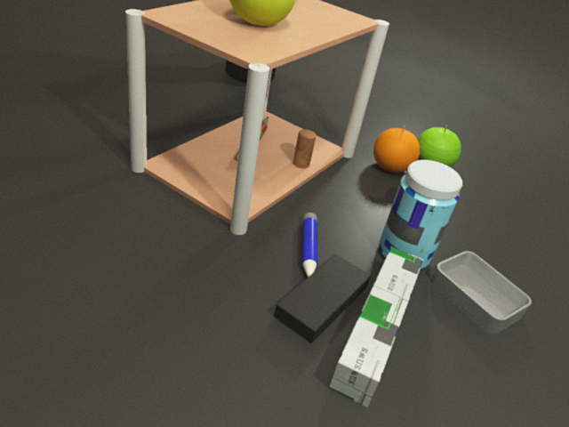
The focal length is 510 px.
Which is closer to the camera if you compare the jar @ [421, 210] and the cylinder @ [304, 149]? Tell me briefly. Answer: Should be the jar.
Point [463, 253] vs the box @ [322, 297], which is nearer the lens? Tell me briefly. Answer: Looks like the box @ [322, 297].
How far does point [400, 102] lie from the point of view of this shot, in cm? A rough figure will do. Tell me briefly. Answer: Around 104 cm.
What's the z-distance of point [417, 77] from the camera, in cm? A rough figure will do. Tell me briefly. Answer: About 117 cm.
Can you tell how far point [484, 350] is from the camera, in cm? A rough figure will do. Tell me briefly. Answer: It's 55 cm away.
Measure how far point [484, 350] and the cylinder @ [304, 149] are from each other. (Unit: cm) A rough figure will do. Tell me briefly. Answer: ~37 cm
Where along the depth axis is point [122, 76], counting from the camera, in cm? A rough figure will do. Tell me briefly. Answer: The depth is 95 cm.
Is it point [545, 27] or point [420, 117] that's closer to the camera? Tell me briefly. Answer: It's point [420, 117].
